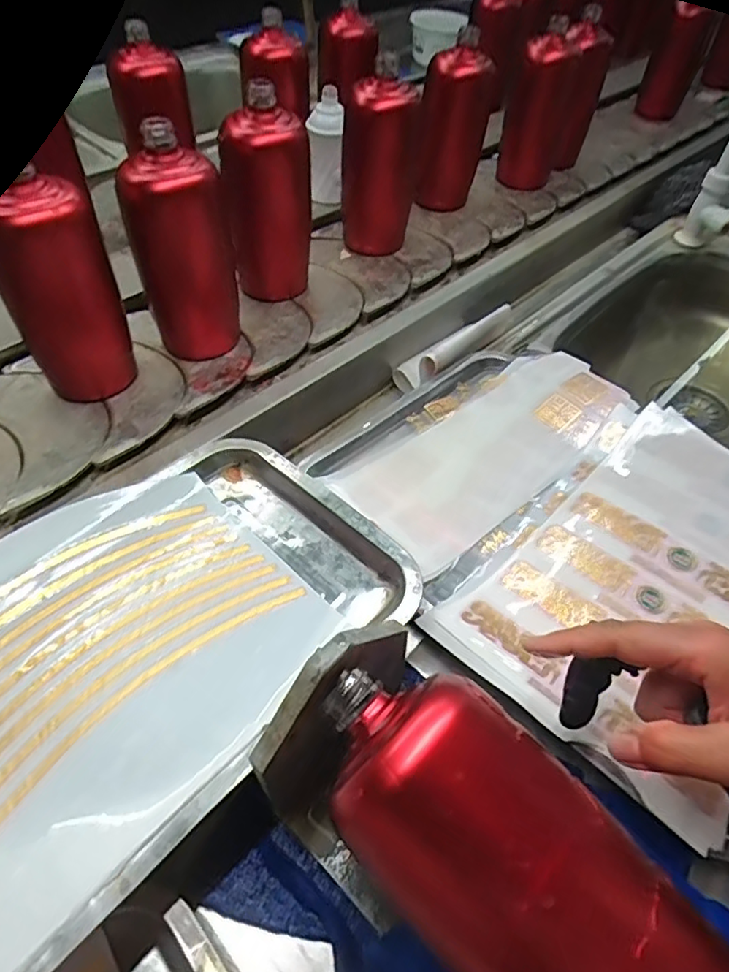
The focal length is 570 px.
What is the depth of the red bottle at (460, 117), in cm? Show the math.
Opposite edges: (466, 44), (438, 213)
True span ≈ 22.4 cm
Span in the image = √((466 - 438)² + (213 - 44)²) = 171 px
Distance from the camera = focal length × true span / span in the image = 570 × 22.4 / 171 = 74.7 cm
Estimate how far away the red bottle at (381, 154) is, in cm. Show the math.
Opposite edges: (386, 74), (370, 257)
True span ≈ 21.2 cm
Span in the image = √((386 - 370)² + (257 - 74)²) = 184 px
Distance from the camera = focal length × true span / span in the image = 570 × 21.2 / 184 = 65.7 cm
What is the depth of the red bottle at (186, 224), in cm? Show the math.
Opposite edges: (151, 118), (212, 360)
True span ≈ 21.8 cm
Span in the image = √((212 - 151)² + (360 - 118)²) = 250 px
Distance from the camera = focal length × true span / span in the image = 570 × 21.8 / 250 = 49.7 cm
